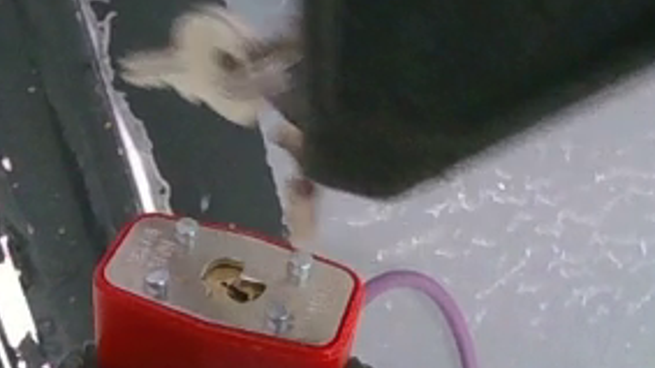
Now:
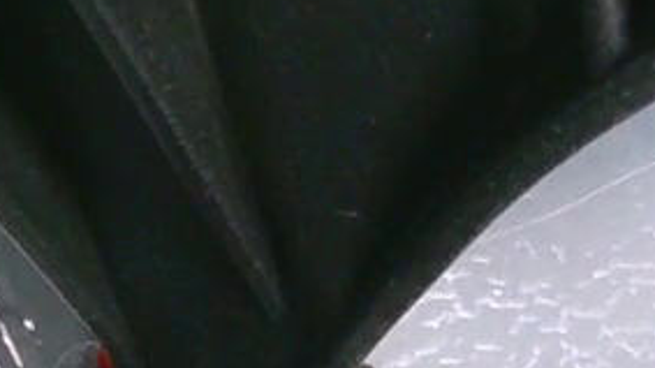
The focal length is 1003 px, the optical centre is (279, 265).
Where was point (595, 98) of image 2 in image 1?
moved
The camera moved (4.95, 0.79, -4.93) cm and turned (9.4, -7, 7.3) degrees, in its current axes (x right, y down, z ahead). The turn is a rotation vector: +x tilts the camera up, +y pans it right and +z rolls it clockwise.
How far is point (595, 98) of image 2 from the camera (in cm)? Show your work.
In image 1: it moved, so can't triangulate
Estimated depth ~ 7.4 cm
